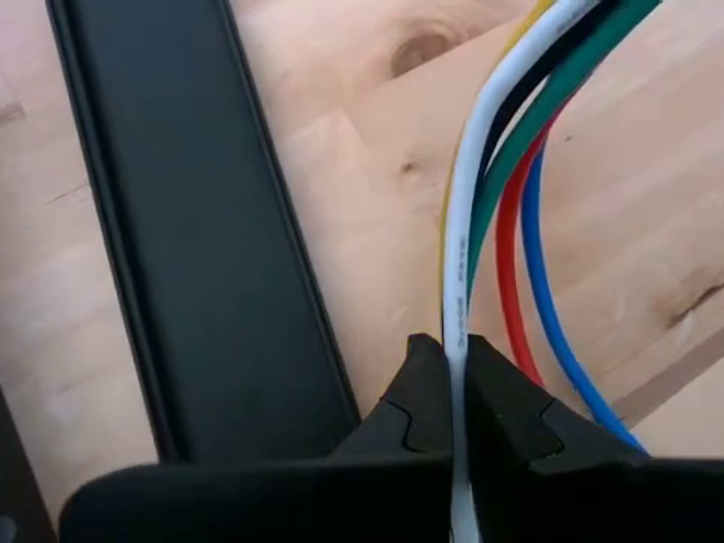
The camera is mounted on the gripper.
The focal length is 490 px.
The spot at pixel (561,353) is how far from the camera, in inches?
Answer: about 5.4 inches
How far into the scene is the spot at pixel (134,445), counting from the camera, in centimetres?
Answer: about 13.5 centimetres
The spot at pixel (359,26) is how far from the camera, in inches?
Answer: about 6.5 inches
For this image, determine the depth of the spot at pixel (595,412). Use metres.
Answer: about 0.135 metres
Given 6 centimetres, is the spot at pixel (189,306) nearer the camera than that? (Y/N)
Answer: N
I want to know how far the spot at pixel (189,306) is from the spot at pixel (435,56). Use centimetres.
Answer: about 11.1 centimetres
